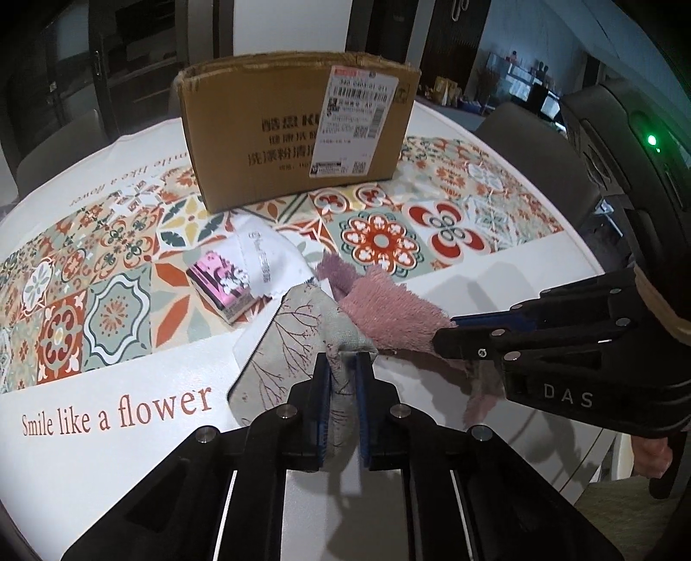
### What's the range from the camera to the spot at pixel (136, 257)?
22 cm.

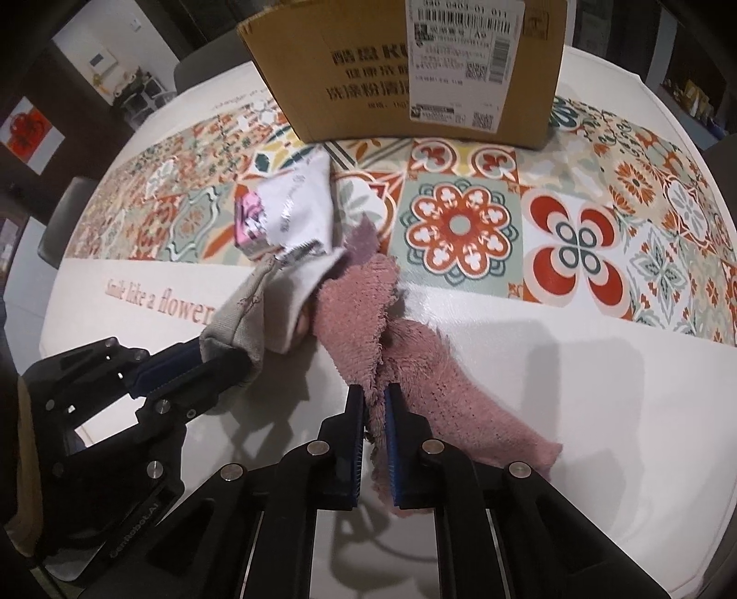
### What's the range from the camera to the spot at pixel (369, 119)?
20 cm.

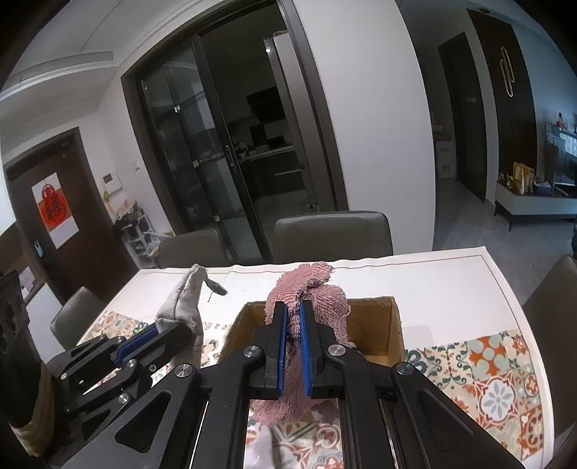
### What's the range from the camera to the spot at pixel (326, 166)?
137 cm.

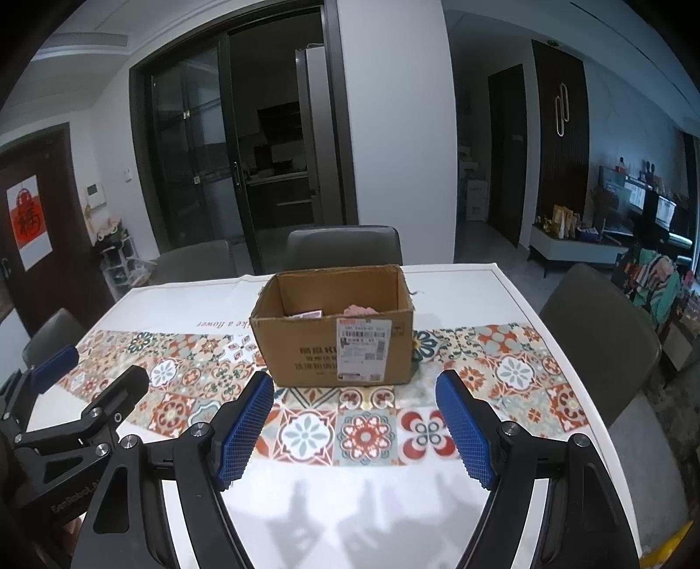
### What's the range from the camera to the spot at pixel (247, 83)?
256 cm.

